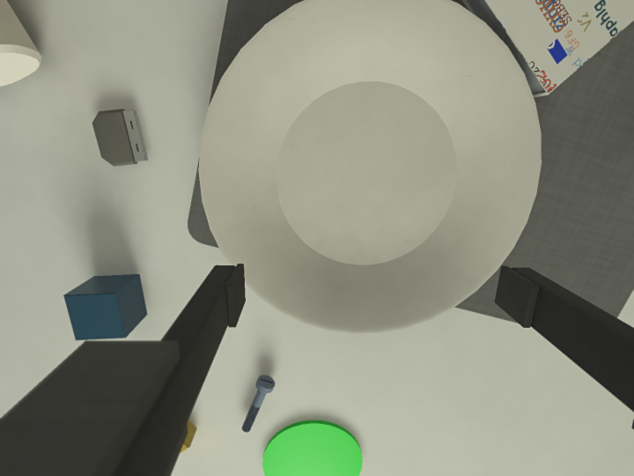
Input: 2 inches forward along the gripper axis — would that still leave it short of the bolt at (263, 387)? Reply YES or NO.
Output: YES
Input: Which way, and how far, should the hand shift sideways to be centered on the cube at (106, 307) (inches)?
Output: 6.2 inches to the left.
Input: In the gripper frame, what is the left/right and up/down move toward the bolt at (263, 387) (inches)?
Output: Shift 2.3 inches to the left and 5.4 inches down.
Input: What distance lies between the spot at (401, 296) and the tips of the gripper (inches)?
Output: I'd put it at 5.3 inches.
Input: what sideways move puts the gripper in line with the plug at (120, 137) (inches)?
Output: 5.7 inches to the left, roughly.
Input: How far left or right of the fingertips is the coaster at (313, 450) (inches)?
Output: Maybe 0.8 inches to the left.
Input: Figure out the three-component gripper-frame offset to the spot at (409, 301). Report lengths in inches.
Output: That's 2.0 inches to the right, 2.5 inches down and 4.3 inches forward.
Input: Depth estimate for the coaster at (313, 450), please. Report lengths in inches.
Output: The depth is 11.7 inches.
